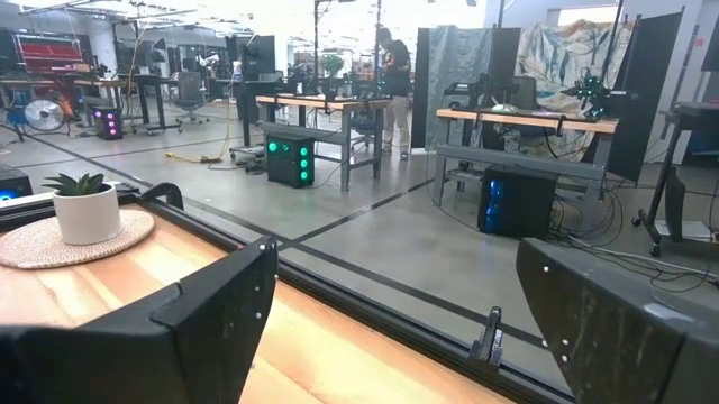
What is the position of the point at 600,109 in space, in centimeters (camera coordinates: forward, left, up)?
(195.6, -130.2, 51.1)

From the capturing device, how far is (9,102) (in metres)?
3.867

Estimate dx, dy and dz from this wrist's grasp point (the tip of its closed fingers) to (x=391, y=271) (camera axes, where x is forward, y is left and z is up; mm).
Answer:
(1634, -139, -304)

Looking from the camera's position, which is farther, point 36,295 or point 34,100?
point 34,100

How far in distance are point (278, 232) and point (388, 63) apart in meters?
1.971

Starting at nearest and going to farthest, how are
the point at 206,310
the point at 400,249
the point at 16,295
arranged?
the point at 206,310
the point at 16,295
the point at 400,249

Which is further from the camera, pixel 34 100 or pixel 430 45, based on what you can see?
pixel 34 100

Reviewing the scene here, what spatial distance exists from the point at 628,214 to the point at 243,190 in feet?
9.355

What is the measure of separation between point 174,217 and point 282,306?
319mm

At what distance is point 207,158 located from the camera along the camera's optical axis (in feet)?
11.136

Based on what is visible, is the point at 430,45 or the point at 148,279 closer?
the point at 148,279

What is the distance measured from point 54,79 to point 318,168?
3.194 metres

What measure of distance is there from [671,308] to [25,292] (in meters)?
0.568

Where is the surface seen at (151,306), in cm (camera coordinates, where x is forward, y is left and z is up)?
(6.6, 3.8, -1.9)

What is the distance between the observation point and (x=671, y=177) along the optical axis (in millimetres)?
2104

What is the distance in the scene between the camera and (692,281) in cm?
177.9

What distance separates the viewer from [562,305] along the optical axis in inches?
3.29

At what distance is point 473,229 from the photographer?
2279 mm

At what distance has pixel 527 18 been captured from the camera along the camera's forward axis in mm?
3497

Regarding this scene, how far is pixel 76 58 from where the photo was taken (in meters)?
4.069

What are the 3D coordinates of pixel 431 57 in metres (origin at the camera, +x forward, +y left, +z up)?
(3.361, -0.664, 1.351)

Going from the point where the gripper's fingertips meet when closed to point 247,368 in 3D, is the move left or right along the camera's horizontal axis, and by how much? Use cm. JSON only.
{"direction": "left", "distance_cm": 3.8}

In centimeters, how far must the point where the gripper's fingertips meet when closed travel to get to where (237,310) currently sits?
4.7

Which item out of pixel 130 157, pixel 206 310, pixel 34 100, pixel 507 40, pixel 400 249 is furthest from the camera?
pixel 34 100

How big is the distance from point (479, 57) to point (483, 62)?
0.057m

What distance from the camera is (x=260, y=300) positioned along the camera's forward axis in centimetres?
9.4

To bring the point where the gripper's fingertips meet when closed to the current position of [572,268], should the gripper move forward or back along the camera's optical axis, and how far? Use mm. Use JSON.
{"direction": "back", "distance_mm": 29}
